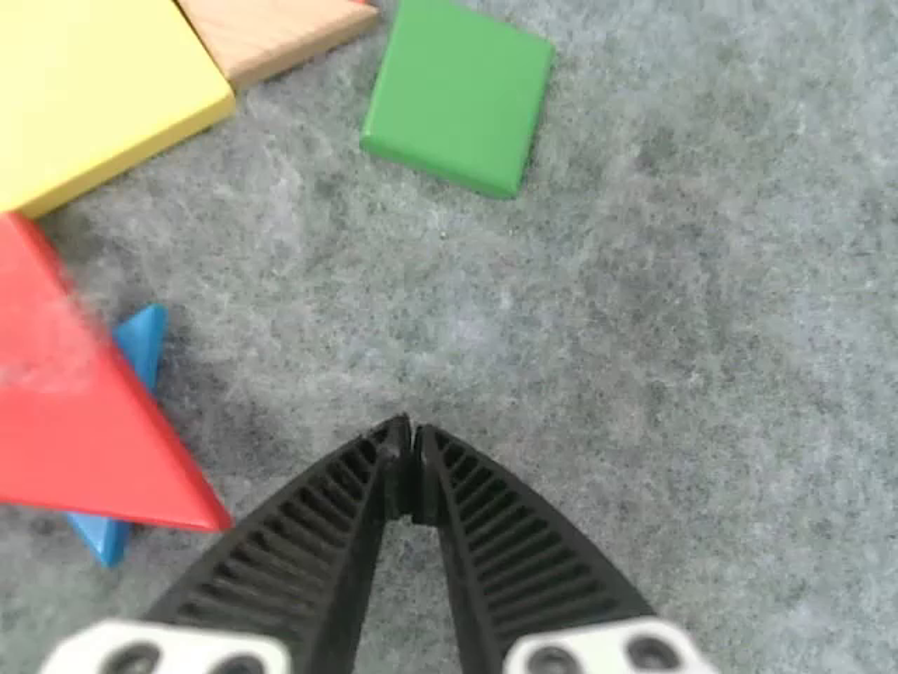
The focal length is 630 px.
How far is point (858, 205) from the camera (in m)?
0.159
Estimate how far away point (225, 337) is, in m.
0.127
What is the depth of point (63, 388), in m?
0.105
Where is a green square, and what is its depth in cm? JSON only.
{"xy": [458, 93], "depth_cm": 13.2}
